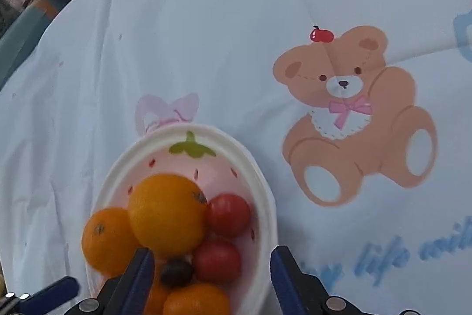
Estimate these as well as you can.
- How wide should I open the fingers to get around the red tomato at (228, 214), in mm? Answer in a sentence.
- The estimated width of the red tomato at (228, 214) is 30mm.
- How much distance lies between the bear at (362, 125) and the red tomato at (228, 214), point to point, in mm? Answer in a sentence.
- The estimated distance from the red tomato at (228, 214) to the bear at (362, 125) is 105mm.
